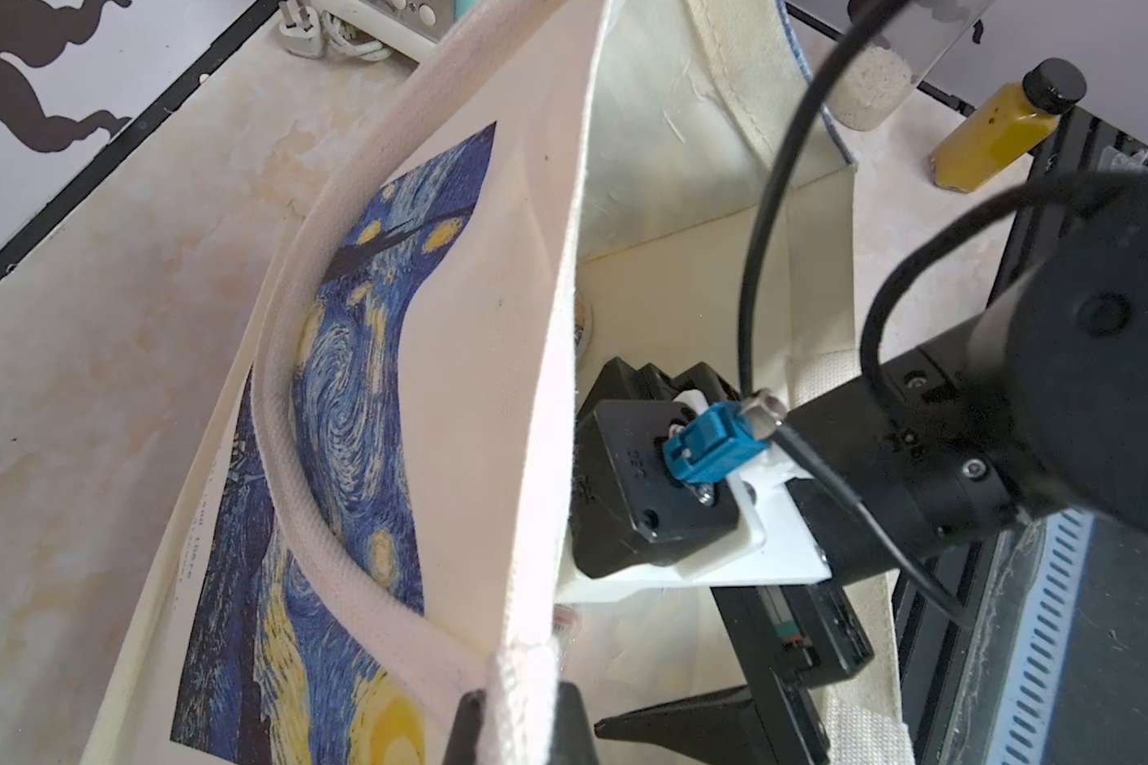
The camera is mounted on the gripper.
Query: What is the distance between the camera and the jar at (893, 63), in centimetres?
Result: 50.5 centimetres
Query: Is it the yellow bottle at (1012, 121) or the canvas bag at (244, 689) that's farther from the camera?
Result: the yellow bottle
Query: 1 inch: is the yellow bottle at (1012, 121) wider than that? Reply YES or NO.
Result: YES
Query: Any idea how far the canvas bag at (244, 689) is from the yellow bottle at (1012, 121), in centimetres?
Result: 68.8 centimetres
